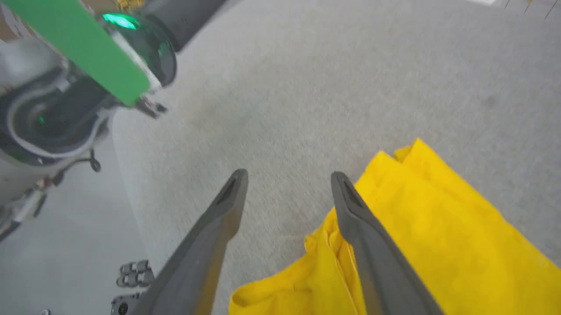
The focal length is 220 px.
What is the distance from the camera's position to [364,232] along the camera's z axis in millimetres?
74

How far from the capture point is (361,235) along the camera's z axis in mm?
74

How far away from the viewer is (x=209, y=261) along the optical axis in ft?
0.216

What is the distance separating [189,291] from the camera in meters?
0.056
